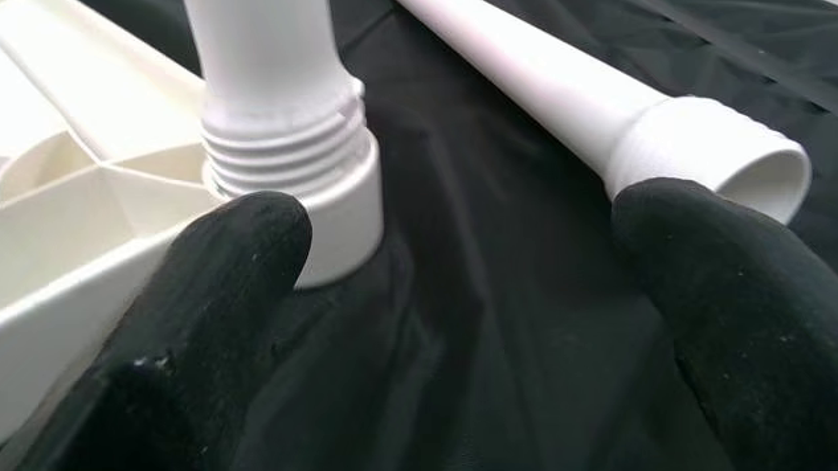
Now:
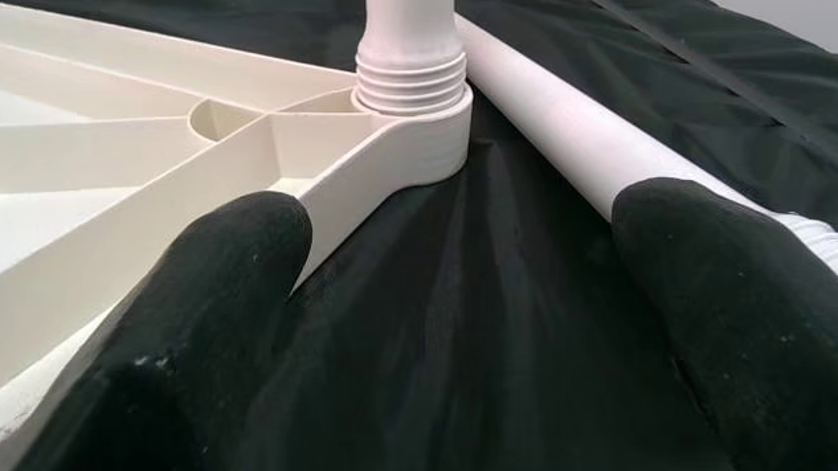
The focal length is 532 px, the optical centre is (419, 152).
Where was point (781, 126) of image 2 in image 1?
[708, 44]
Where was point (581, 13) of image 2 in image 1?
out of view
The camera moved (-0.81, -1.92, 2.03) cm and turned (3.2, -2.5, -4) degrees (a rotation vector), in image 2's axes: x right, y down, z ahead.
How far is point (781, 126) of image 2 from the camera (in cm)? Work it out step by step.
Match in image 1: (708, 44)
Lens distortion: small
With the camera's turn undone = (708, 44) rotated by (-3.2, 2.5, 4) degrees = (742, 94)
Disparity in x = 742 − 781 = -39 px
Pixels from centre = 742 − 419 = 323 px
Depth = (focal length × move right − pixels from centre × move ahead) ÷ disparity = (532 × (-0.81) − 323 × 2.03) ÷ (-39) = (-430.92 − 655.69) ÷ (-39) = -1086.61 ÷ (-39) = 27.9 cm
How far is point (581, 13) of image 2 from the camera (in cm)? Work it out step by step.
Match in image 1: out of view, so can't triangulate
Depth ≈ 44.1 cm
